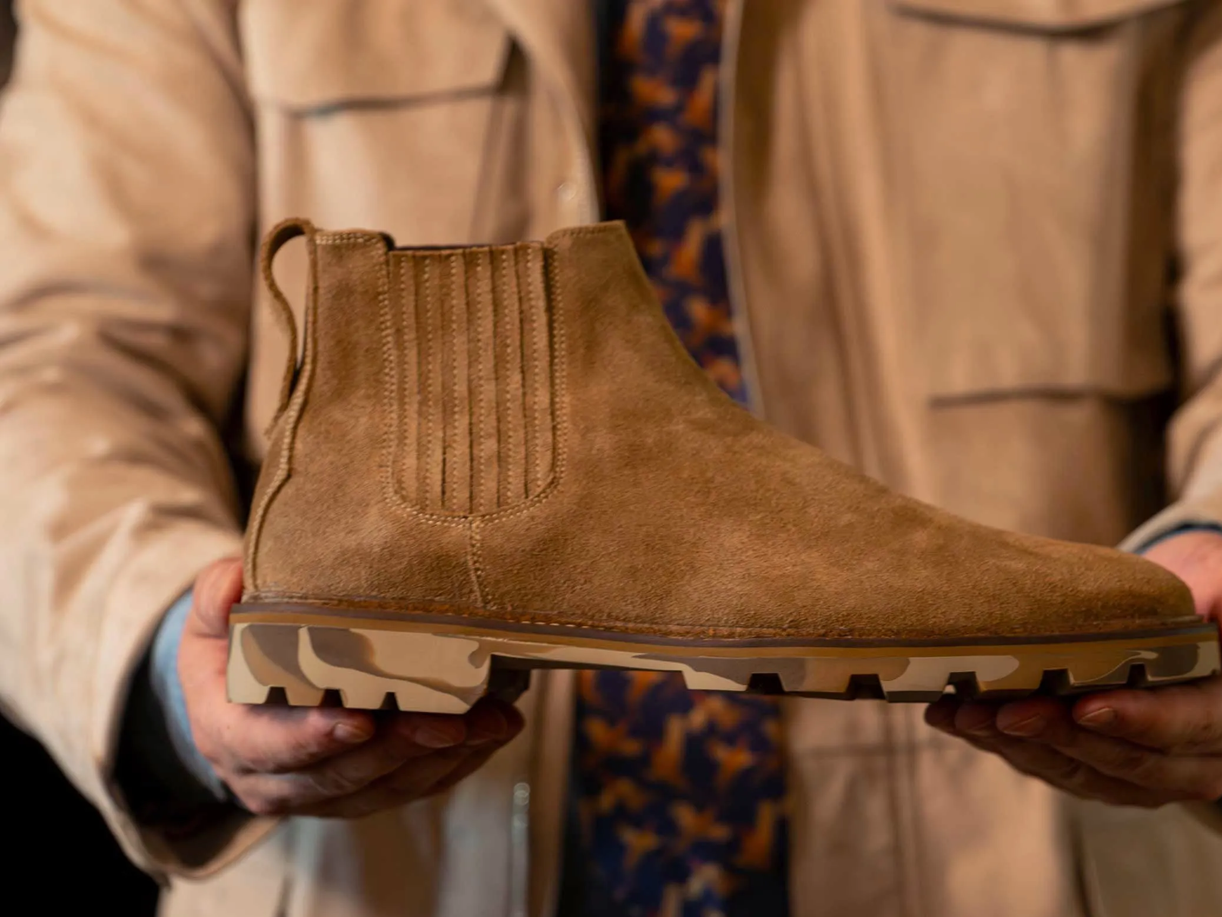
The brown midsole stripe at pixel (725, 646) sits 57.2 cm from the camera.
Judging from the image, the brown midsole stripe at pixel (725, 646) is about 29.8 cm long.
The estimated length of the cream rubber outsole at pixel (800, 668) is 29.6 cm.
